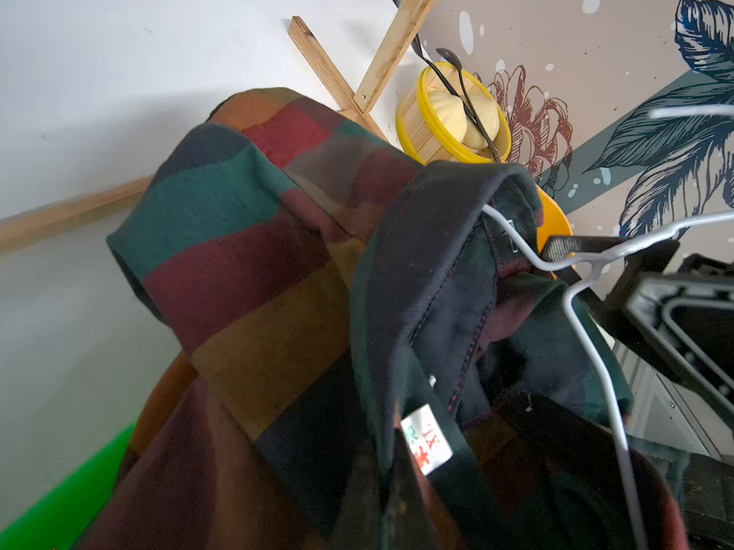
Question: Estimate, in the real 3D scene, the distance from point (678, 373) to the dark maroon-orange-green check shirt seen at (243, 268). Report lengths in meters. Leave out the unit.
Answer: 0.202

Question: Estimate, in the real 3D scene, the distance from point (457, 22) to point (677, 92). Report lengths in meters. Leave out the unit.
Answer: 0.365

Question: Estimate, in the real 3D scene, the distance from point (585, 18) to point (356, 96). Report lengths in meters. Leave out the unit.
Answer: 0.367

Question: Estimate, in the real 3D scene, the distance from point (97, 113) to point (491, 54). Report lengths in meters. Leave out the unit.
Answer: 0.586

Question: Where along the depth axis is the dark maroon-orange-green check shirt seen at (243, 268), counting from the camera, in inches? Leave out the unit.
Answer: 5.5

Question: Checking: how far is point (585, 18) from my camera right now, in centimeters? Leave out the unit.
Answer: 44.2

